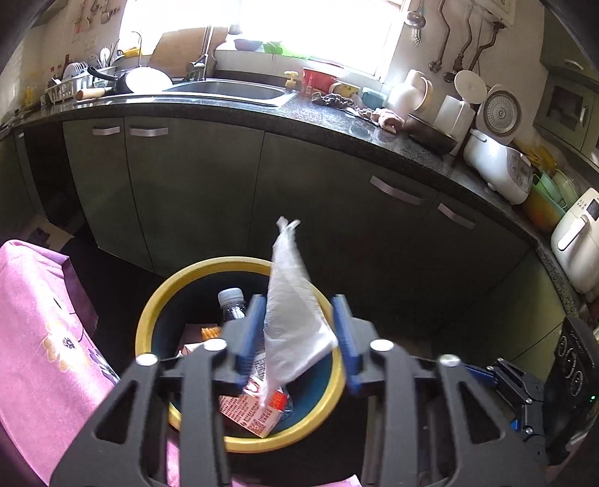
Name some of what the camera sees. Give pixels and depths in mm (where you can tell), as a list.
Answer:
- white paper towel (288,270)
- yellow-rimmed black trash bin (157,300): 222 mm

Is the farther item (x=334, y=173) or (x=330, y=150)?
(x=334, y=173)

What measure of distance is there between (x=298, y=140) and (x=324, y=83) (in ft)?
1.511

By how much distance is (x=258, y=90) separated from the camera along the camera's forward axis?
2.269ft

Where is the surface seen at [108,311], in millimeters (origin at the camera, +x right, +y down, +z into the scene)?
(-819, 284, 718)

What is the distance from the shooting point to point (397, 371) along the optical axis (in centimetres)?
6.1

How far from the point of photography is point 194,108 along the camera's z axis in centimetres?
39.5

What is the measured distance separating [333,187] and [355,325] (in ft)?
1.429

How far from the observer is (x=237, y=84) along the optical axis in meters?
0.692

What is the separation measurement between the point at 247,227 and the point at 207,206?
124 mm

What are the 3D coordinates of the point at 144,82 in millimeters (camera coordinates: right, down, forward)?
(-532, -568, 515)

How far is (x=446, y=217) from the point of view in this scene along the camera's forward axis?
0.487m

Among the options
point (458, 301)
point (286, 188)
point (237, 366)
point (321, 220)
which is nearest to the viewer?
point (237, 366)

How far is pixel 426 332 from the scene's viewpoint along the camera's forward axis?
882 mm

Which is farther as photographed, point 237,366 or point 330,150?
point 330,150

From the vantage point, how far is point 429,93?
561mm

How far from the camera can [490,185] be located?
21.86 inches

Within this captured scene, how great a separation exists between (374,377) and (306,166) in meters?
0.454
